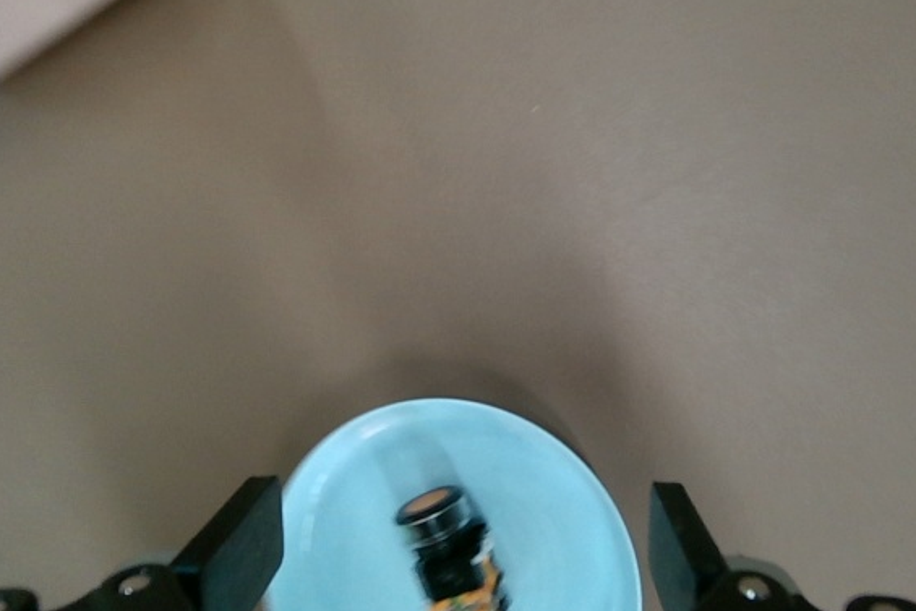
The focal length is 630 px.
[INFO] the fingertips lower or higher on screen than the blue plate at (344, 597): Higher.
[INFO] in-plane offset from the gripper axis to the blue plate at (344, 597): 7.4 cm to the left, 12.5 cm down.
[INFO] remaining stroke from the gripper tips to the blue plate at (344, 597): 14.1 cm.
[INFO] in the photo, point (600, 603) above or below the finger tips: Below.
